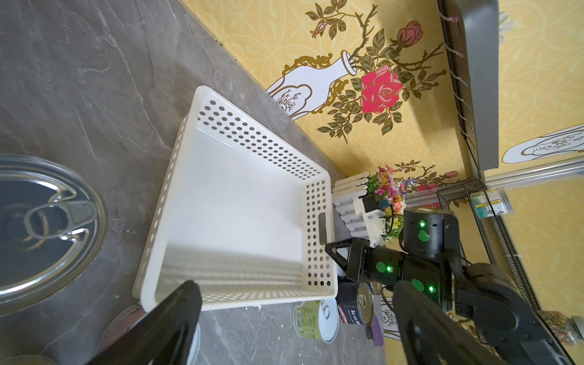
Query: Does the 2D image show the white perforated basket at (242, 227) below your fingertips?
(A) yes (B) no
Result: (B)
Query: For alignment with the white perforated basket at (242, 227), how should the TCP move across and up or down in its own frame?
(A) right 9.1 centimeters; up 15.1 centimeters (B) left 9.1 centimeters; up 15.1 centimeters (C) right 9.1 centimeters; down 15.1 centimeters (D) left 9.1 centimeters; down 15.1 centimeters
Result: (D)
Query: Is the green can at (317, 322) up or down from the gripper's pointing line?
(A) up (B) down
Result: (B)
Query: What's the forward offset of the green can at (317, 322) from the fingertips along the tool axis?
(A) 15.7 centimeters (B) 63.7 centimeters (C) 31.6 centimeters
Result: (A)
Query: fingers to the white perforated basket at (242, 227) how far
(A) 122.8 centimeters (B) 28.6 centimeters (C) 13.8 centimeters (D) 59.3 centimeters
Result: (B)
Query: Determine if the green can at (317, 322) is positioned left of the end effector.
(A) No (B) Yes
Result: (A)
